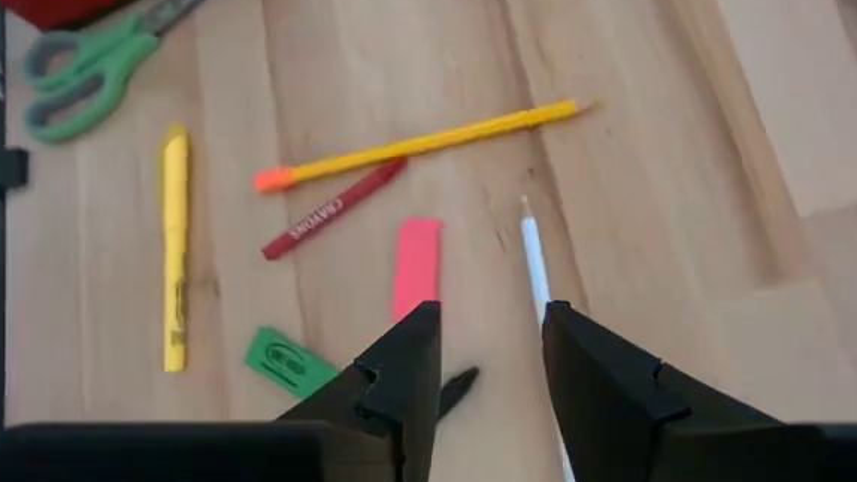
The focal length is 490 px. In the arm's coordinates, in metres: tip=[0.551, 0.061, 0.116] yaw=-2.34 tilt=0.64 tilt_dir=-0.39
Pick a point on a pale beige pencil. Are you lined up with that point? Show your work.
Pale beige pencil: at (538, 270)
Where the gripper would land if lowered straight down: (542, 335)
Gap right in the picture: about 0.000 m
Gap up in the picture: about 0.028 m
Picture right, in the arm's axes = (cos(yaw), sin(yaw)) = (cos(-2.34), sin(-2.34)) = (-0.696, -0.718)
Picture up, in the arm's axes = (-sin(yaw), cos(yaw)) = (0.718, -0.696)
Move = gap right * picture right + gap up * picture up = 0.000 * (-0.696, -0.718) + 0.028 * (0.718, -0.696) = (0.020, -0.019) m
Goal = tip + move = (0.551, 0.061) + (0.020, -0.019) = (0.571, 0.042) m
Length of the move = sqrt(0.020^2 + (-0.019)^2) = 0.028 m
Lined up (within 0.02 m)? 0.028 >= 0.02, so no
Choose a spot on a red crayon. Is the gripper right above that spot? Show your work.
Red crayon: at (323, 220)
Where the gripper would land if lowered straight down: (542, 335)
Gap right in the picture: about -0.108 m
Gap up in the picture: about 0.058 m
Picture right, in the arm's axes = (cos(yaw), sin(yaw)) = (cos(-2.34), sin(-2.34)) = (-0.696, -0.718)
Picture up, in the arm's axes = (-sin(yaw), cos(yaw)) = (0.718, -0.696)
Move = gap right * picture right + gap up * picture up = -0.108 * (-0.696, -0.718) + 0.058 * (0.718, -0.696) = (0.117, 0.037) m
Goal = tip + move = (0.551, 0.061) + (0.117, 0.037) = (0.668, 0.098) m
Length of the move = sqrt(0.117^2 + 0.037^2) = 0.123 m
Lined up (within 0.02 m)? 0.123 >= 0.02, so no
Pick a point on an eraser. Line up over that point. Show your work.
Eraser: at (414, 269)
Where the gripper would land if lowered straight down: (542, 335)
Gap right in the picture: about -0.057 m
Gap up in the picture: about 0.031 m
Picture right, in the arm's axes = (cos(yaw), sin(yaw)) = (cos(-2.34), sin(-2.34)) = (-0.696, -0.718)
Picture up, in the arm's axes = (-sin(yaw), cos(yaw)) = (0.718, -0.696)
Move = gap right * picture right + gap up * picture up = -0.057 * (-0.696, -0.718) + 0.031 * (0.718, -0.696) = (0.062, 0.019) m
Goal = tip + move = (0.551, 0.061) + (0.062, 0.019) = (0.613, 0.080) m
Length of the move = sqrt(0.062^2 + 0.019^2) = 0.065 m
Lined up to begin with (within 0.02 m)? 0.065 >= 0.02, so no
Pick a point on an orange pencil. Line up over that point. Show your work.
Orange pencil: at (427, 144)
Where the gripper would land if lowered straight down: (542, 335)
Gap right in the picture: about -0.051 m
Gap up in the picture: about 0.093 m
Picture right, in the arm's axes = (cos(yaw), sin(yaw)) = (cos(-2.34), sin(-2.34)) = (-0.696, -0.718)
Picture up, in the arm's axes = (-sin(yaw), cos(yaw)) = (0.718, -0.696)
Move = gap right * picture right + gap up * picture up = -0.051 * (-0.696, -0.718) + 0.093 * (0.718, -0.696) = (0.102, -0.028) m
Goal = tip + move = (0.551, 0.061) + (0.102, -0.028) = (0.653, 0.033) m
Length of the move = sqrt(0.102^2 + (-0.028)^2) = 0.106 m
Lined up to begin with (within 0.02 m)? 0.106 >= 0.02, so no
